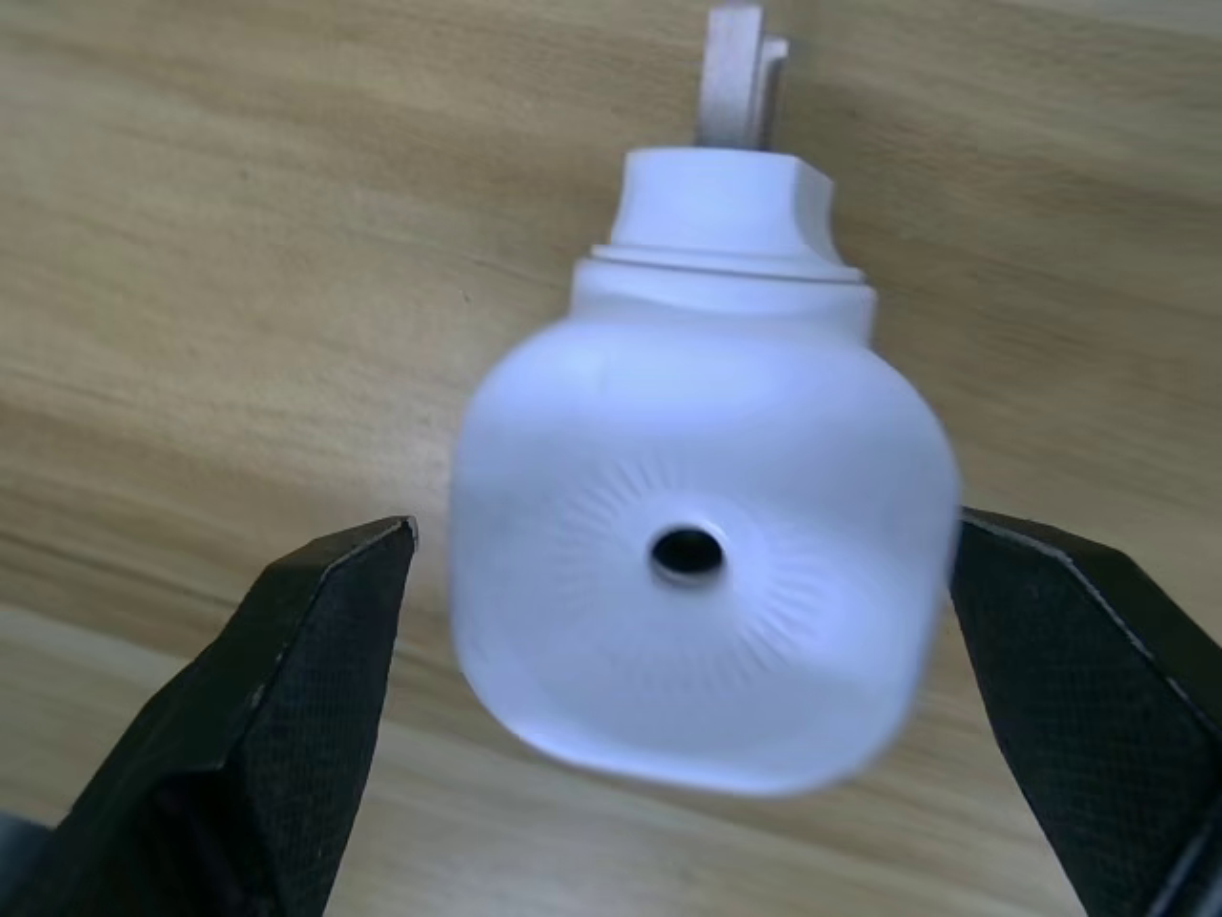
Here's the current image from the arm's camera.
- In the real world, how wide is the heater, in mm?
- roughly 48 mm
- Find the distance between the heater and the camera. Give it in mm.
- It's roughly 82 mm from the lens.
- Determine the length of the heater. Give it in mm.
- About 74 mm.
